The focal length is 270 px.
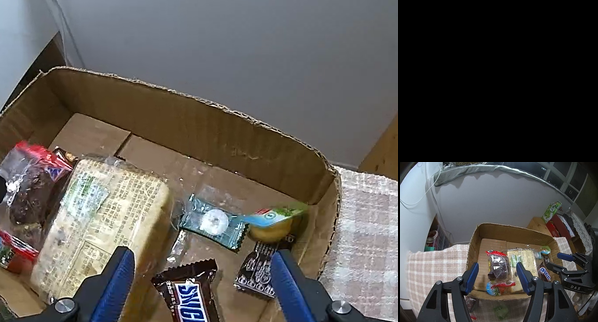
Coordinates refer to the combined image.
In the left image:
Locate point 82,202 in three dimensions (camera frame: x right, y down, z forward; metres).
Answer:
(-0.078, 0.027, 0.169)

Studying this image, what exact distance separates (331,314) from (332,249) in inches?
4.85

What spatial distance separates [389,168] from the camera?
0.630m

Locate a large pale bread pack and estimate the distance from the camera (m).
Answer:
(106, 227), 0.153 m

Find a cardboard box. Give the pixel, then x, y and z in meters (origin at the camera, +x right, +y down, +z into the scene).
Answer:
(181, 113), at (-0.012, -0.033, 0.185)

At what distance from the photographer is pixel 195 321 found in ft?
0.450

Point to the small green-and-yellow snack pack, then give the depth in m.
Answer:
(275, 223), 0.164 m

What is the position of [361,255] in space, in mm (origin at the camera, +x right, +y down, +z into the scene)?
(123, 69, 169)

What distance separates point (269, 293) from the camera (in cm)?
15.5

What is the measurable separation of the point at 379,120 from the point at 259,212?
0.694 metres

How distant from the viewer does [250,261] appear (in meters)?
0.163

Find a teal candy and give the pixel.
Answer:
[212,221]

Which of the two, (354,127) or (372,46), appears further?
(354,127)

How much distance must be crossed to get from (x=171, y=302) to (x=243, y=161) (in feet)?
0.350

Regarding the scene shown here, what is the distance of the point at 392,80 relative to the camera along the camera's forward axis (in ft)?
1.730

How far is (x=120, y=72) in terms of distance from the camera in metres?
0.744

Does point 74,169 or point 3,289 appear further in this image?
point 74,169

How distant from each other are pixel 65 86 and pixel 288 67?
1.758 ft

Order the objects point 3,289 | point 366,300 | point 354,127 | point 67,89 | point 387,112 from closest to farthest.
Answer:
point 3,289 → point 366,300 → point 67,89 → point 387,112 → point 354,127

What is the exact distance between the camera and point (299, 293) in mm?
81

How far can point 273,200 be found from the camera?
0.626 ft
